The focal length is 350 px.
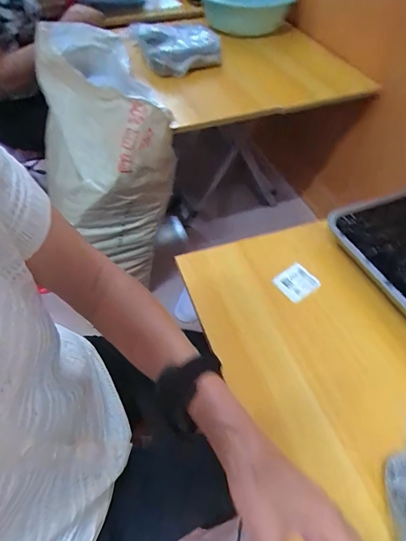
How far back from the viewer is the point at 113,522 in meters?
0.422

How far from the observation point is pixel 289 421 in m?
0.427

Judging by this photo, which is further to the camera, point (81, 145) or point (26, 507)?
point (81, 145)

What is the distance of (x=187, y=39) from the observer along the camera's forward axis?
777 mm

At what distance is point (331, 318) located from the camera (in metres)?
0.487

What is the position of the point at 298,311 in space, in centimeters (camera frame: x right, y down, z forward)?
(13.5, 5.8, 49.4)

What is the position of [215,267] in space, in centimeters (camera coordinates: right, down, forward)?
(1.8, -0.4, 52.9)

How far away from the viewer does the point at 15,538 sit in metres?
0.277

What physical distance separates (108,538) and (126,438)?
0.115m

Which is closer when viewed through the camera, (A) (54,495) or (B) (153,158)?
(A) (54,495)

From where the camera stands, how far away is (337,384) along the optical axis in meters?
0.452

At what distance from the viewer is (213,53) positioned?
2.754 feet

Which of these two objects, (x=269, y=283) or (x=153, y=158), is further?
(x=153, y=158)

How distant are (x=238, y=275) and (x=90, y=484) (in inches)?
12.44

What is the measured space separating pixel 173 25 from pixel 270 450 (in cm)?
92.0

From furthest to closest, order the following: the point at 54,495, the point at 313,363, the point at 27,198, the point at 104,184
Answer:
the point at 104,184, the point at 313,363, the point at 54,495, the point at 27,198

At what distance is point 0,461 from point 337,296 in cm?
43.4

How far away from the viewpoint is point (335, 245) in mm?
545

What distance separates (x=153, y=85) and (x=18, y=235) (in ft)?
2.399

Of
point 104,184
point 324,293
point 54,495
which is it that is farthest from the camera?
point 104,184

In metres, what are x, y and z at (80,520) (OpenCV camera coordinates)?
(-0.121, 0.247, 0.343)

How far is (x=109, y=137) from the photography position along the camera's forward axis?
2.017 ft

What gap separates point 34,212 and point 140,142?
0.399m
